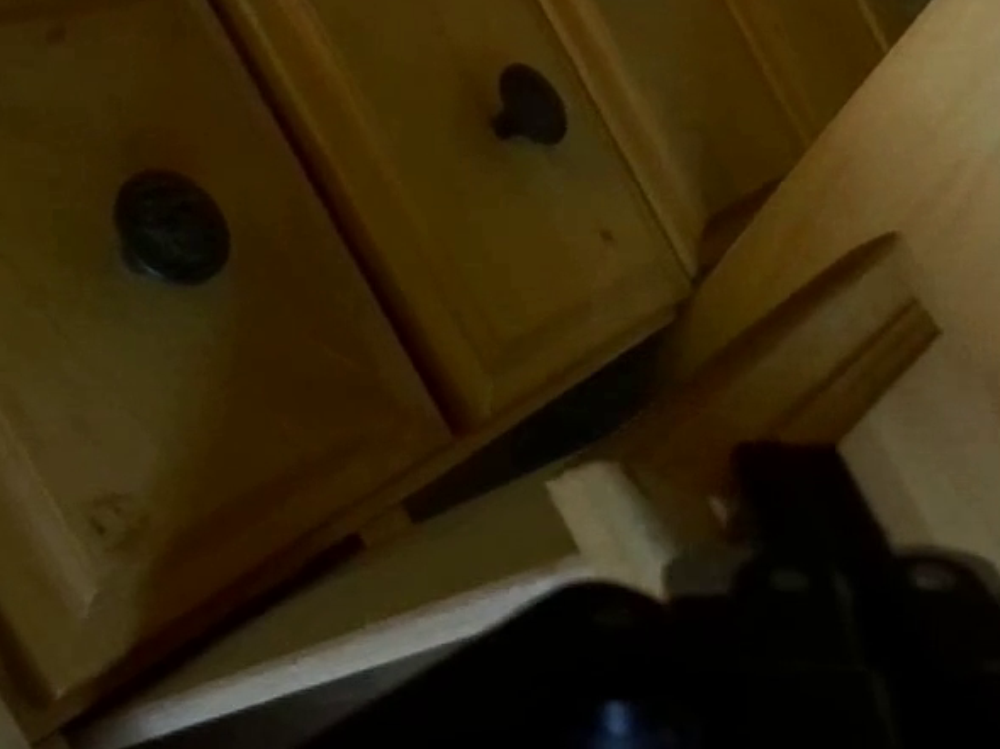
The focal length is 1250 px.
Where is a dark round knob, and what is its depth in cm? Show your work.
Position in the image: (175, 233)
Opposite edges: (116, 227), (228, 227)
Apparent size = 228 - 116 = 112 px
Physical size ≈ 2.8 cm
Depth = focal length · physical size / apparent size = 1250 · 2.8 / 112 = 31.2 cm
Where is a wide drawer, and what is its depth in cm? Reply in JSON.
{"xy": [145, 406], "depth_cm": 31.0}
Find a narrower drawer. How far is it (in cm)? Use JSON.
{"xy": [506, 228], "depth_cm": 42.7}
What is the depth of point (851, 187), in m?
0.467
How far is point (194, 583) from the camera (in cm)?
30.7
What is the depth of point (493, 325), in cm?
40.9
